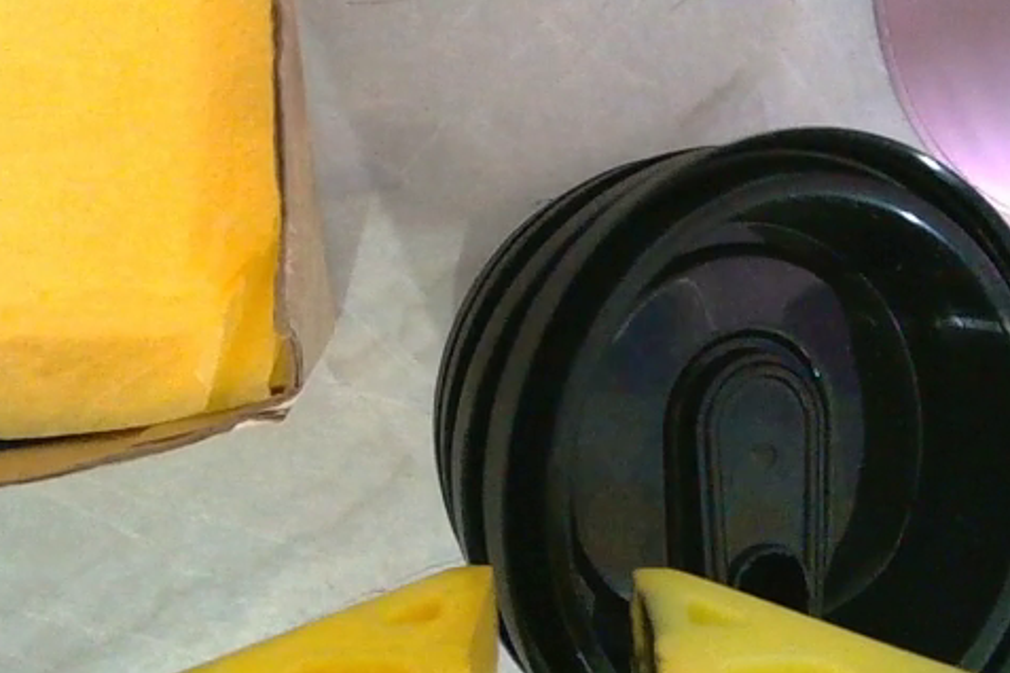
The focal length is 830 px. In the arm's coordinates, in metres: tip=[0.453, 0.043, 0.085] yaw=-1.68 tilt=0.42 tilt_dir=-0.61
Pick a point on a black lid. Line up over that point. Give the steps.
Black lid: at (761, 365)
Going straight down, the gripper lands at: (544, 569)
Gap right in the picture ≈ 0.037 m
Gap up in the picture ≈ 0.021 m
Picture right, in the arm's axes = (cos(yaw), sin(yaw)) = (cos(-1.68), sin(-1.68)) = (-0.109, -0.994)
Picture up, in the arm's axes = (-sin(yaw), cos(yaw)) = (0.994, -0.109)
Move = gap right * picture right + gap up * picture up = 0.037 * (-0.109, -0.994) + 0.021 * (0.994, -0.109) = (0.017, -0.039) m
Goal = tip + move = (0.453, 0.043) + (0.017, -0.039) = (0.470, 0.004) m
Distance to move = sqrt(0.017^2 + (-0.039)^2) = 0.043 m
Lined up before moving (within 0.02 m)? 0.043 >= 0.02, so no
